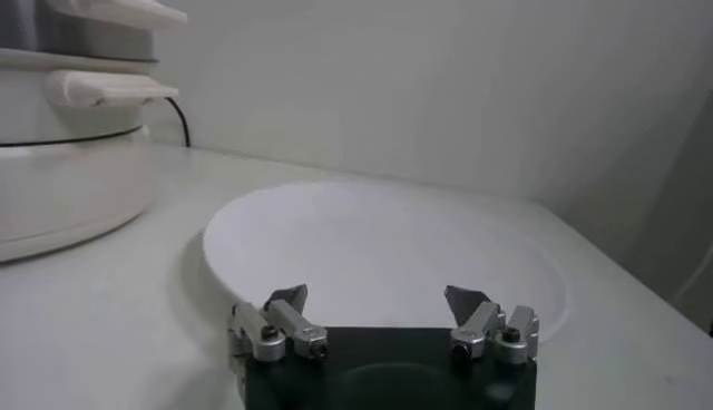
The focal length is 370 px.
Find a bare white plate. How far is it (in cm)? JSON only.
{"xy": [377, 242], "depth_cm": 38.8}
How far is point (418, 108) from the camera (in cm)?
60.5
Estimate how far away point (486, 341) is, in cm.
15.3
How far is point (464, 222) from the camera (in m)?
0.431
